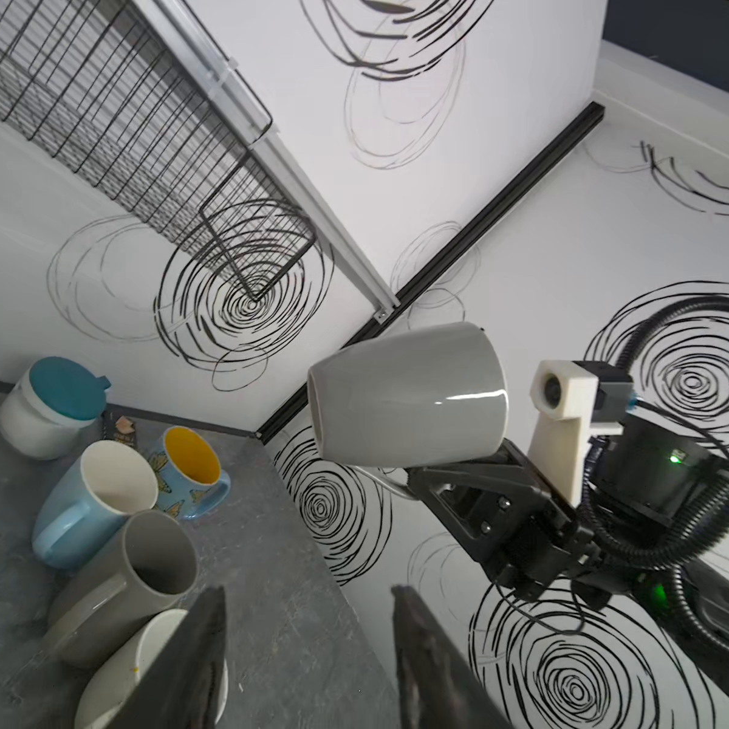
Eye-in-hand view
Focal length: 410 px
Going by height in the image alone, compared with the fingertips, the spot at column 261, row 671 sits lower.
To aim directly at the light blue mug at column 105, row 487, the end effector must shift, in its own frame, down.
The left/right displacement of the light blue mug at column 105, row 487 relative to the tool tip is 19.3 cm to the left.
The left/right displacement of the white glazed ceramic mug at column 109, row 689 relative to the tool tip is 14.9 cm to the left.
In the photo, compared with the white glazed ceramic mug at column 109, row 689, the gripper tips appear higher.
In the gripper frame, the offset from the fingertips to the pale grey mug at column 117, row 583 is 14.8 cm to the left, 19.4 cm down and 15.6 cm forward.
